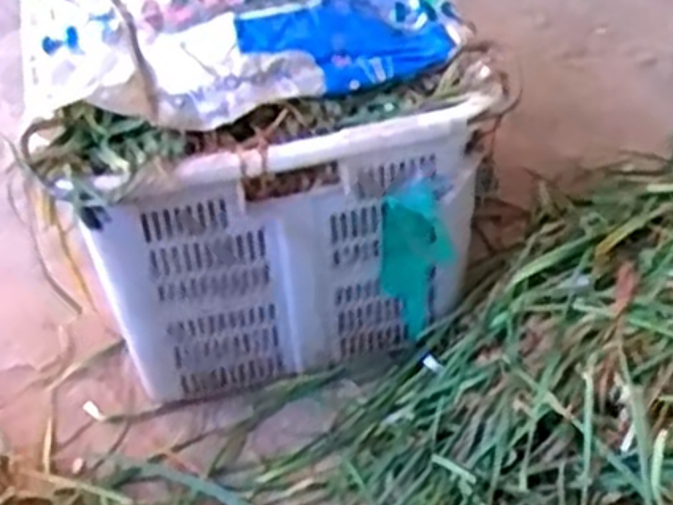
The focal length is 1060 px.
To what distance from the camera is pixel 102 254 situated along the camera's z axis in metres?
1.033

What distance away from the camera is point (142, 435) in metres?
1.167

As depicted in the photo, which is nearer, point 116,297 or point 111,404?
point 116,297

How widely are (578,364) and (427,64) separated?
1.097ft

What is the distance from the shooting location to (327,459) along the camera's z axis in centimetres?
112.5

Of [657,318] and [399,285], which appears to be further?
[399,285]

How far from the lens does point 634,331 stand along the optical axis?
1.000m

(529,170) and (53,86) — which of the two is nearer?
(53,86)

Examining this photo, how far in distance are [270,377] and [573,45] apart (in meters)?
0.820

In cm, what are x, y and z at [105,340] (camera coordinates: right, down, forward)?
(-26.6, 10.2, 124.3)

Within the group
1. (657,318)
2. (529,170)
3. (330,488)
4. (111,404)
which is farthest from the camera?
(529,170)

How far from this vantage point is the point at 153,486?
1.113 meters

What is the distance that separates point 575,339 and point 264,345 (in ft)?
1.121

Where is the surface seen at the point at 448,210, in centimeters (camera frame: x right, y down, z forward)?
(11.5, -4.3, 108.1)

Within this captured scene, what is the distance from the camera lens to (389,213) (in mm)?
1070

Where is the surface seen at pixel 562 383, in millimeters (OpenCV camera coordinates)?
(218, 126, 1009)

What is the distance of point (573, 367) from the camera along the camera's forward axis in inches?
39.67

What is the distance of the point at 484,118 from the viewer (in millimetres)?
1031

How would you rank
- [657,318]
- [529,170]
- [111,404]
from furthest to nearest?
1. [529,170]
2. [111,404]
3. [657,318]

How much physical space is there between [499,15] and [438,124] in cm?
78.7

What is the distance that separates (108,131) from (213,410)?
1.126 feet

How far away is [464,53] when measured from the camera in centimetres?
106.1
